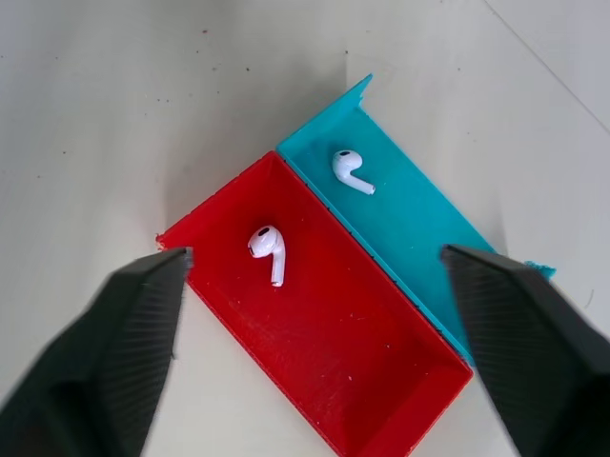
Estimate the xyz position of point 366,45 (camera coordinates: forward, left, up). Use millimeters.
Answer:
(300, -54, 147)

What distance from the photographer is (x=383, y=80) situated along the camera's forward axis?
0.295 meters

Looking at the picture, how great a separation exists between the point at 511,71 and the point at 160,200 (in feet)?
0.997

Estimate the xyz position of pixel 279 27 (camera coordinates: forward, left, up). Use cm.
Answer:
(29.2, 1.5, 15.8)

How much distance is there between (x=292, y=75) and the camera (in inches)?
11.16

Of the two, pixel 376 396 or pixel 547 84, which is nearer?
pixel 376 396

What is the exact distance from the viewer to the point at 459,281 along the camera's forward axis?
0.307 ft

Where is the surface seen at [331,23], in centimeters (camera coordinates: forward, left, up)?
(30.1, -2.6, 16.5)

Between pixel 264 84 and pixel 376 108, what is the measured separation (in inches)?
3.41

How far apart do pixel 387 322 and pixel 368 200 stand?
0.282ft

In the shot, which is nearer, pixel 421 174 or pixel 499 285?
pixel 499 285

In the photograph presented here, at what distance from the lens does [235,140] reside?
0.867 feet

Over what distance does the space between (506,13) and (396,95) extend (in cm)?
14.6

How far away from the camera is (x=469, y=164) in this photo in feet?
0.946

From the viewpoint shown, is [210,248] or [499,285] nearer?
[499,285]

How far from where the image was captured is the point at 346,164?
0.260 m

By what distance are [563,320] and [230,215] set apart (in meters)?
0.209

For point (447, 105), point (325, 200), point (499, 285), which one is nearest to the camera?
point (499, 285)

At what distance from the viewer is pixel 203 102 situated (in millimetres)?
268

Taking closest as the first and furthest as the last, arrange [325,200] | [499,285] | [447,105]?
[499,285] → [325,200] → [447,105]

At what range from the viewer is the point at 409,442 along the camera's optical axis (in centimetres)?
21.3

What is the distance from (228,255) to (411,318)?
0.408ft

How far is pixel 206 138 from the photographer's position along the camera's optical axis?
10.30 inches
